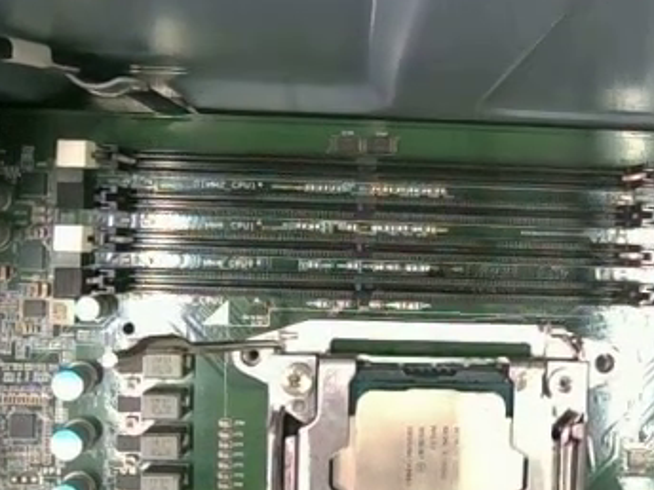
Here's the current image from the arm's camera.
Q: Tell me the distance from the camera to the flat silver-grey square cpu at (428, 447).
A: Somewhere near 0.193 meters.
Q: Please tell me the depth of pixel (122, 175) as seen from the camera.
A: Roughly 0.197 meters.
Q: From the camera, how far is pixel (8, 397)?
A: 0.205 meters.
